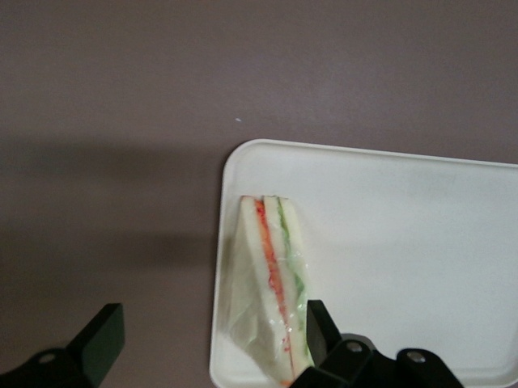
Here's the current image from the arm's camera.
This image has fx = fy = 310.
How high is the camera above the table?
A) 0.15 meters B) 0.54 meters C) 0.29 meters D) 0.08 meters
C
